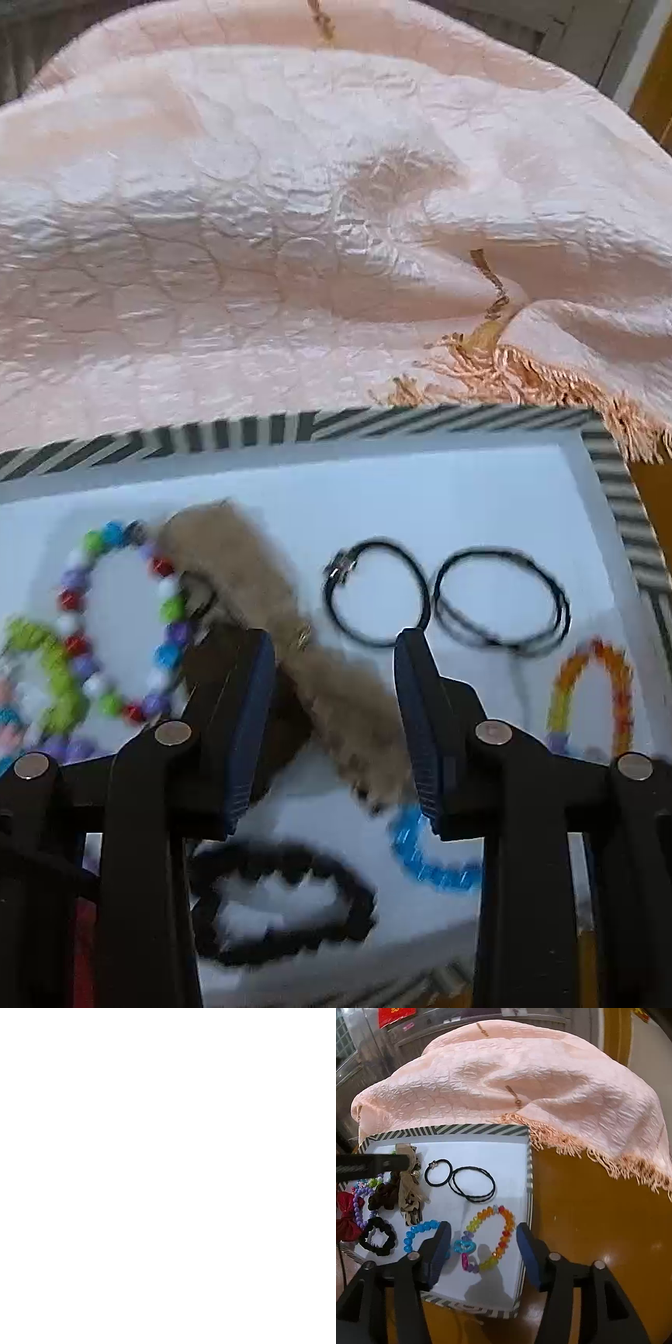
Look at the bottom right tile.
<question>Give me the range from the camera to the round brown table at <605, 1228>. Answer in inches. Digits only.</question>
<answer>6.6</answer>
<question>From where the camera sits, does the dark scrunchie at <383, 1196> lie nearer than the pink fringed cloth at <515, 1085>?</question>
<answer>yes</answer>
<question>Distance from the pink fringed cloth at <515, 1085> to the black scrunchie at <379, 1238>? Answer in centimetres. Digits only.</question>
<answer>33.0</answer>
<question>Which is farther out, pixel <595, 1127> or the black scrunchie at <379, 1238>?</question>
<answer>pixel <595, 1127></answer>
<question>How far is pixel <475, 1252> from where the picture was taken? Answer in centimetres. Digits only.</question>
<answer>15.8</answer>
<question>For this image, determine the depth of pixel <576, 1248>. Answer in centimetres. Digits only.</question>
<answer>15.8</answer>
